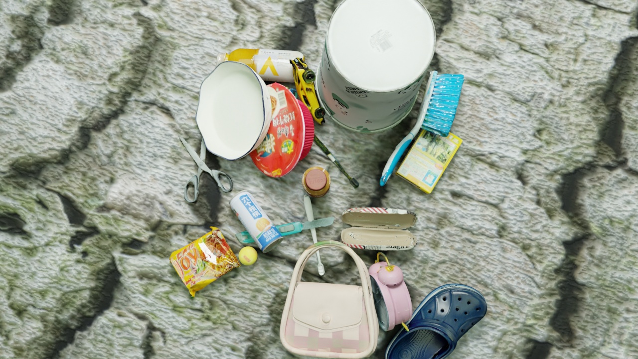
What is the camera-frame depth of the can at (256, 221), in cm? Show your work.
Opposite edges: (235, 195), (274, 247)
True size across the view ≈ 13.8 cm
Size in the image = √((274 - 235)² + (247 - 195)²) = 65 px
Focal length ≈ 460 px
Depth = focal length · true size / size in the image = 460 · 13.8 / 65 = 97.7 cm
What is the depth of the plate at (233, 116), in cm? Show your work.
Opposite edges: (233, 61), (233, 160)
True size across the view ≈ 20.8 cm
Size in the image = 160 - 61 = 99 px
Depth = focal length · true size / size in the image = 460 · 20.8 / 99 = 96.6 cm
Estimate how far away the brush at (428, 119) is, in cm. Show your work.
Opposite edges: (437, 72), (382, 186)
True size across the view ≈ 26.4 cm
Size in the image = √((437 - 382)² + (186 - 72)²) = 127 px
Depth = focal length · true size / size in the image = 460 · 26.4 / 127 = 95.6 cm
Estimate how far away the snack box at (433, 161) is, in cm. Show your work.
Opposite edges: (452, 132), (418, 188)
True size across the view ≈ 14.2 cm
Size in the image = √((452 - 418)² + (188 - 132)²) = 66 px
Depth = focal length · true size / size in the image = 460 · 14.2 / 66 = 99.0 cm
